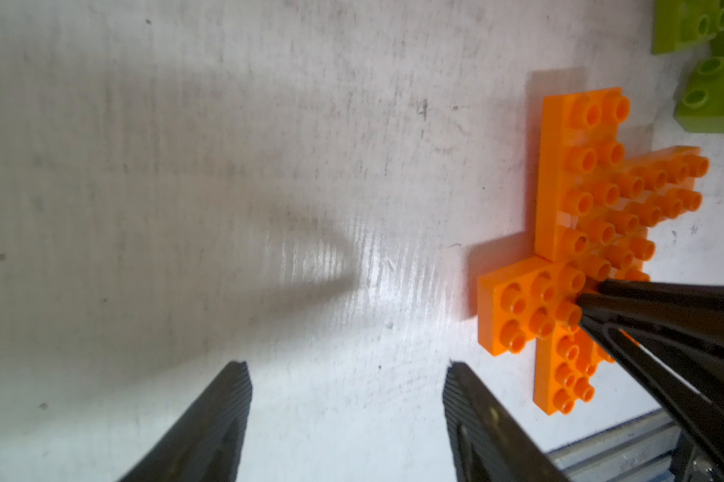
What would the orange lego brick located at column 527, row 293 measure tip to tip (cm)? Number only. 5.0
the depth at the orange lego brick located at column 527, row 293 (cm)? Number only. 13.3
